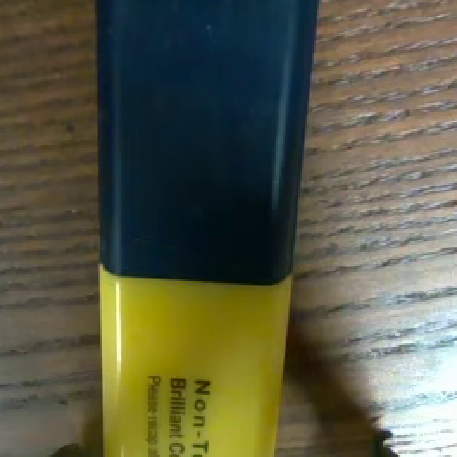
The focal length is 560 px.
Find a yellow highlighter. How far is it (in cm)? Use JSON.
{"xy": [206, 38], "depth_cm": 5.9}
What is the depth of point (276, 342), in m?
0.073
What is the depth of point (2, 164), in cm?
8.3
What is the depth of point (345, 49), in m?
0.076
